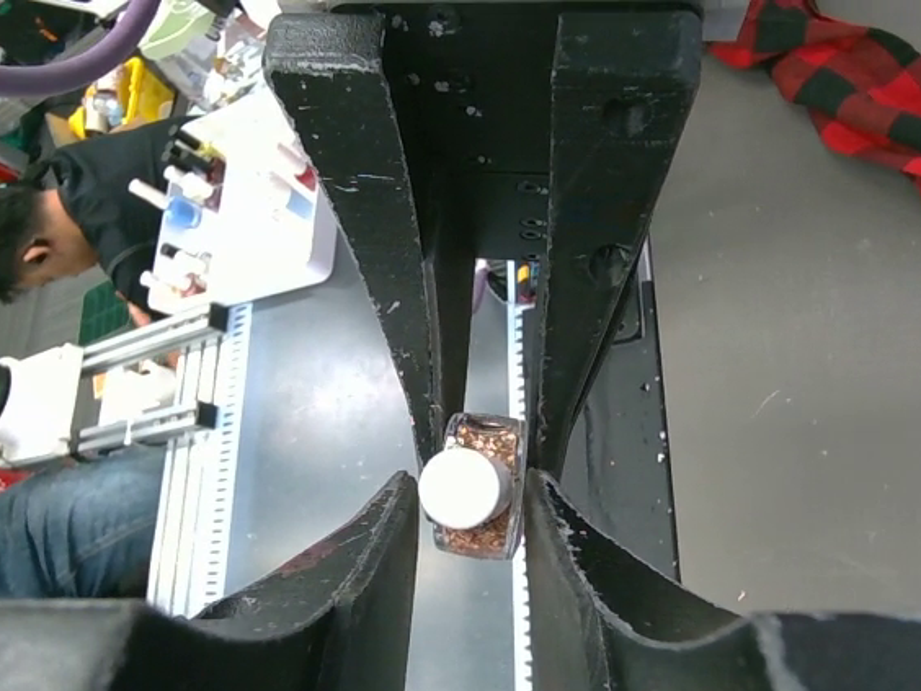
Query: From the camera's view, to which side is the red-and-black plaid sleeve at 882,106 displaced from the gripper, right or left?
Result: right
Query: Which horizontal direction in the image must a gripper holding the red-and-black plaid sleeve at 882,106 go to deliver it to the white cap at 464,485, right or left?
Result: left
